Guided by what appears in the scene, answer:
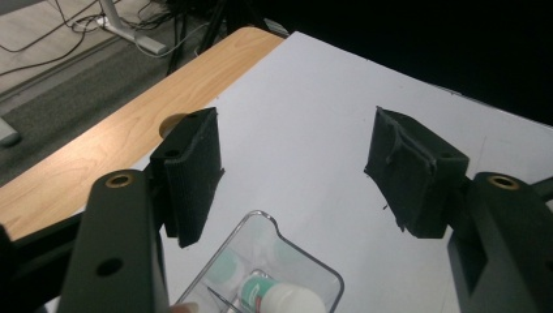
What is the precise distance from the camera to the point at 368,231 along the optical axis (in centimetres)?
25.7

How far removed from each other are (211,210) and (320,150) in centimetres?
13.1

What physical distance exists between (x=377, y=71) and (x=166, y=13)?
163.0 centimetres

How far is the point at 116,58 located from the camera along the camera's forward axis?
4.537 ft

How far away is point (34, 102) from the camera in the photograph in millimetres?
1169

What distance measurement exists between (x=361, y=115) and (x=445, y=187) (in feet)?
0.92

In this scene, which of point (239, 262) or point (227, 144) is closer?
point (239, 262)

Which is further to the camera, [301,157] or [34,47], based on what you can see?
[34,47]

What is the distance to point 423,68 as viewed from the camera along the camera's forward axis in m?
0.60

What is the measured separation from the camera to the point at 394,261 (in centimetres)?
24.1

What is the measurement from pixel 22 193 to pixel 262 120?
255mm

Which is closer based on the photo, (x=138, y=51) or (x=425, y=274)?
(x=425, y=274)

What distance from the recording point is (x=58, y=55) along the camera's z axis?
136.4cm

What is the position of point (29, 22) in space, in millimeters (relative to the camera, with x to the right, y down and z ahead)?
(-1324, -717, 1507)

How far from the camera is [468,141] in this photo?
1.094 ft

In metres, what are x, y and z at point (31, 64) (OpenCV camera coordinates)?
(-1.139, -0.429, 1.307)

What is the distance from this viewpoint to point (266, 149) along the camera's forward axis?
0.31 meters
